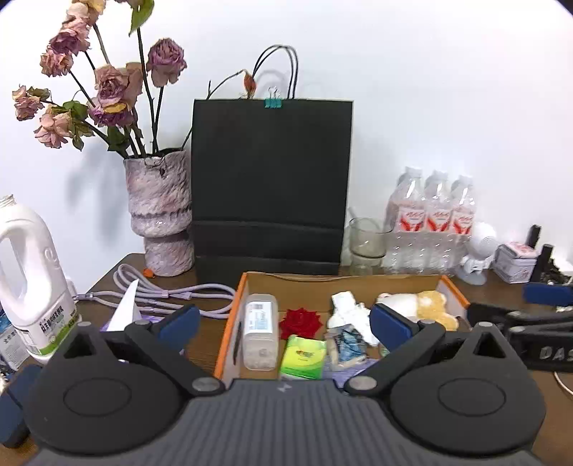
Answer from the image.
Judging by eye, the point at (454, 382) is 0.051 m from the camera.
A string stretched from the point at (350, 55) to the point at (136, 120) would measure 0.398 m.
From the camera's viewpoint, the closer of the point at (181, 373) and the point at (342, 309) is the point at (181, 373).
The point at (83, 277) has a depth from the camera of 0.676 m.
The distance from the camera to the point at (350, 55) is 0.409 m.
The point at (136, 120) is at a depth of 0.348 m.
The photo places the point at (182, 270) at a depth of 0.513 m.
